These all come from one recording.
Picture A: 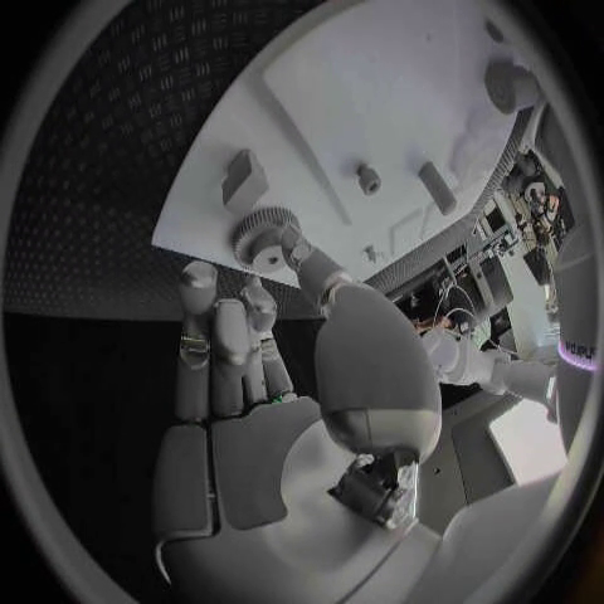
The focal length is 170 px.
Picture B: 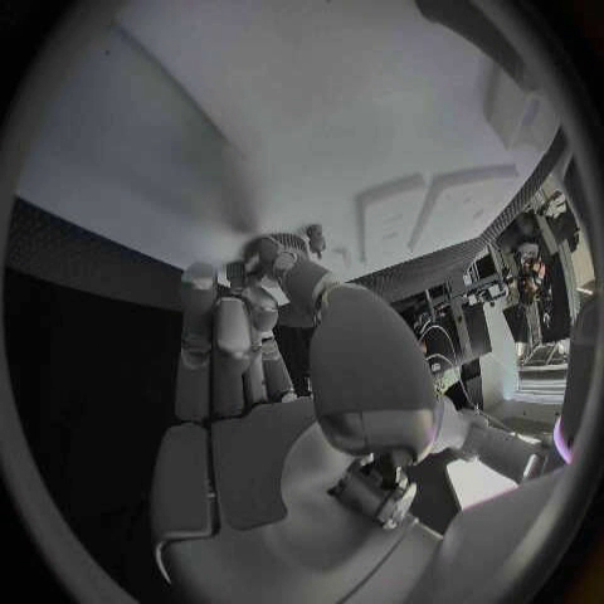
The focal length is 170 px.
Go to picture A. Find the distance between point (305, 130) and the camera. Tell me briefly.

Somewhere near 2.6 inches.

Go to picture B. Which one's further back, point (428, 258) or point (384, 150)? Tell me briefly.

Looks like point (428, 258).

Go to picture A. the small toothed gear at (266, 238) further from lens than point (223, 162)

yes

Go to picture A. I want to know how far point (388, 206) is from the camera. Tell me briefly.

Its depth is about 6.0 inches.

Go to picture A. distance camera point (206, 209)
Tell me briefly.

Roughly 3.9 inches.

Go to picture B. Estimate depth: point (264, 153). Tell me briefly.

Somewhere near 2.7 inches.

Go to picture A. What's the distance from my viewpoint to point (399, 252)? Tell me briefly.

11.6 inches or so.

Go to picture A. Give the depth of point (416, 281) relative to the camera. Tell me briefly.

It's about 50.6 inches away.

